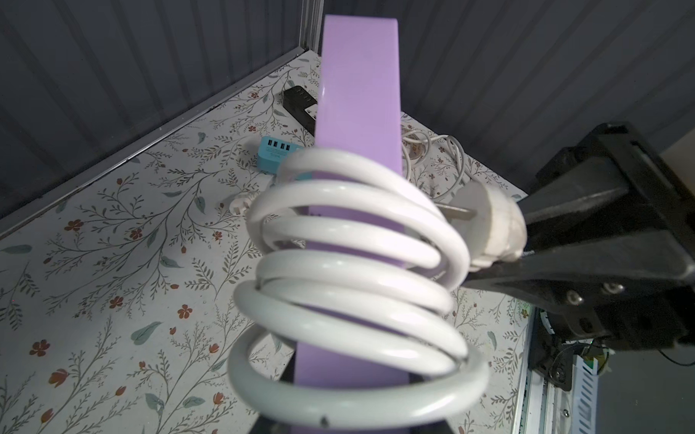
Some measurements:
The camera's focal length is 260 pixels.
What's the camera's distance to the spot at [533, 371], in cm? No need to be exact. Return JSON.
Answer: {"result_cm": 42}
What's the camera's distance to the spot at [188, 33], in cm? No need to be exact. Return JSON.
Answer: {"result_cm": 43}
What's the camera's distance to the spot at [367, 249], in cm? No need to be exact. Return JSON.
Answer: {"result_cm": 7}
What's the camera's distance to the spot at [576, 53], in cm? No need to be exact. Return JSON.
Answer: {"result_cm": 45}
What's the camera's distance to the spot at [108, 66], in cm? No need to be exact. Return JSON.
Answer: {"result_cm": 36}
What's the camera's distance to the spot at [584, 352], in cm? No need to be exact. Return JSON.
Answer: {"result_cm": 46}
